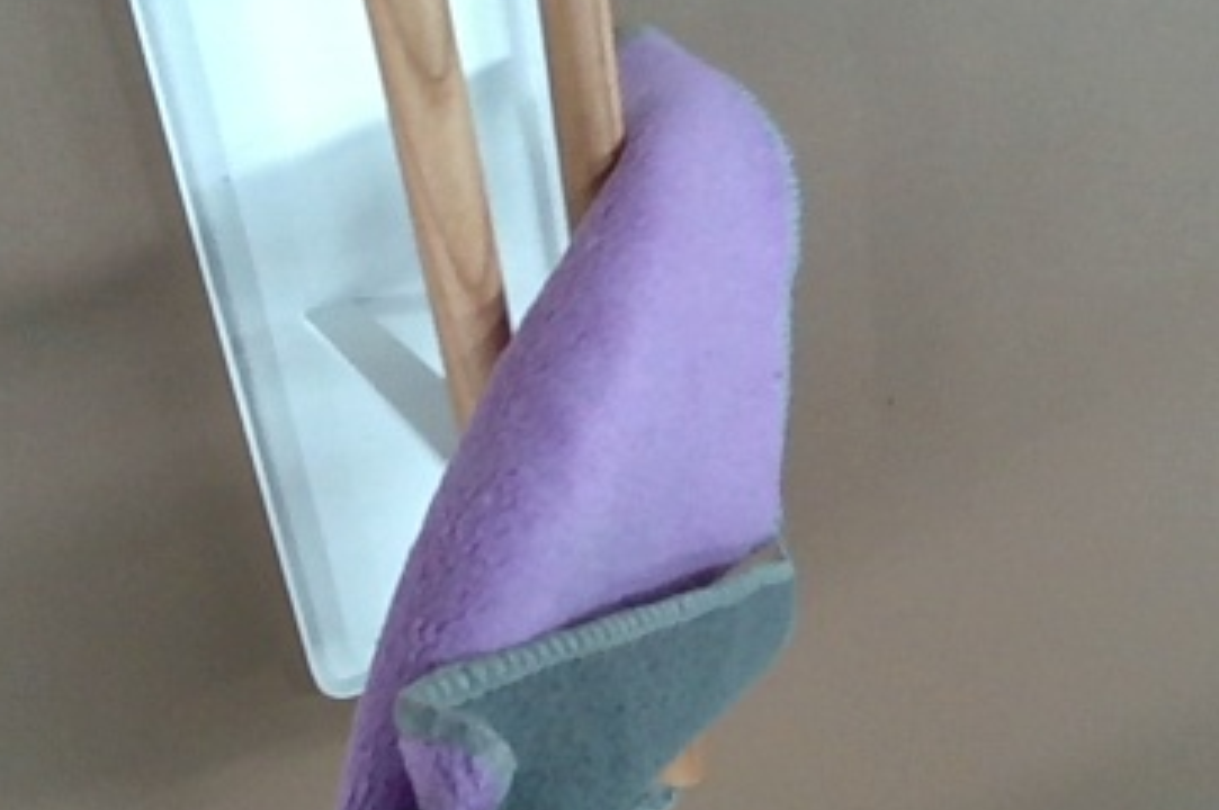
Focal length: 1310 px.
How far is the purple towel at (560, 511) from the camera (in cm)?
19.1
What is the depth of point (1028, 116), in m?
0.437
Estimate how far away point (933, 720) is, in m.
0.521
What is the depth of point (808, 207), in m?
0.418
